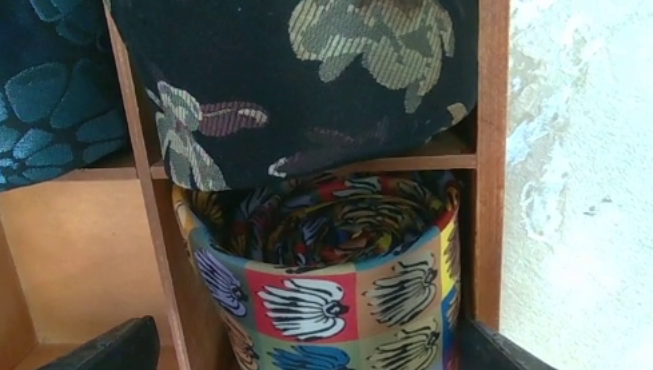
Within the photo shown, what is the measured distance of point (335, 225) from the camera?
0.166 meters

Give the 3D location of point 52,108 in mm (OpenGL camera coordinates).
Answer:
(-61, 17, -130)

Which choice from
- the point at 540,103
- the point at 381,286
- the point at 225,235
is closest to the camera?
the point at 381,286

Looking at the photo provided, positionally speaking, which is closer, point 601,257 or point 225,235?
point 225,235

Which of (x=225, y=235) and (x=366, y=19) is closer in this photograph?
(x=366, y=19)

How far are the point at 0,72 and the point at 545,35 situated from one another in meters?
0.141

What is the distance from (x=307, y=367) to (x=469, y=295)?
0.047m

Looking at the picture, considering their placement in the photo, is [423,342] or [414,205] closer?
[423,342]

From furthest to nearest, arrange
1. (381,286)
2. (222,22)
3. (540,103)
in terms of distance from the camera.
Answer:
(540,103) > (381,286) > (222,22)

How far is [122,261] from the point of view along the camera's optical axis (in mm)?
209

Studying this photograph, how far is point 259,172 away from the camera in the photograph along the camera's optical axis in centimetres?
10.0

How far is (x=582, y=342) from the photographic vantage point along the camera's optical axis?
0.199 m

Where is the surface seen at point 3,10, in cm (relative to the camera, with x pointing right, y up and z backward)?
(-6.6, 3.5, -12.1)

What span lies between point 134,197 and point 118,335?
86 millimetres

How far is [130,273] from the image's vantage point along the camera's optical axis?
21.0 centimetres

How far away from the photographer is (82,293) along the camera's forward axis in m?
0.216

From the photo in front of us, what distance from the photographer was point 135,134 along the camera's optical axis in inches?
5.69

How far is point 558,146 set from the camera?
0.589 feet

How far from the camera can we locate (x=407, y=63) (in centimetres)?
9.9

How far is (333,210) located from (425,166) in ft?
0.131

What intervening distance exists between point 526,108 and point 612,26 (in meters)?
0.032

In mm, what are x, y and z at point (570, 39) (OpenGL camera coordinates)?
(71, 42, -170)
